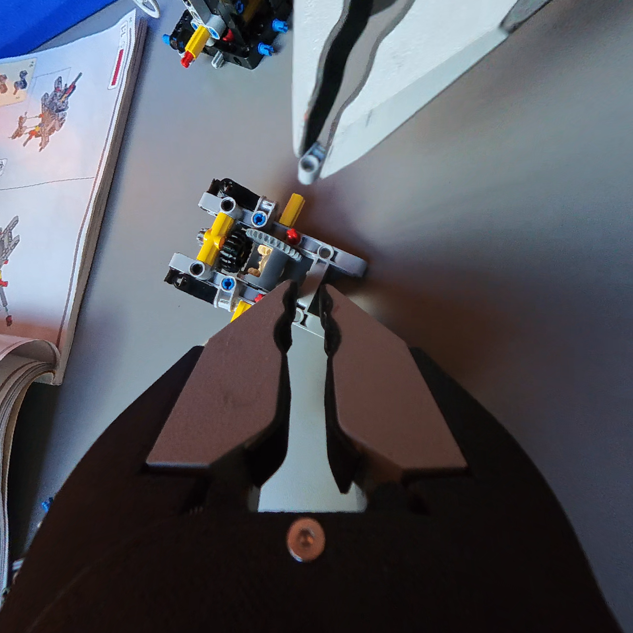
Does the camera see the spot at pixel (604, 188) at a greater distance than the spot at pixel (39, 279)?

No.

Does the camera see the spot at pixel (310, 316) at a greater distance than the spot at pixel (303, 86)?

Yes.

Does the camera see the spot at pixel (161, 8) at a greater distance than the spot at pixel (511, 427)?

Yes.

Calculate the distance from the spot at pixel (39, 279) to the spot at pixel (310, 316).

Looks like 19.9 cm.

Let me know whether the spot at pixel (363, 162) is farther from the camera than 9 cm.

Yes.

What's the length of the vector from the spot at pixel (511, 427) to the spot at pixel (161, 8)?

Roughly 35.4 cm.

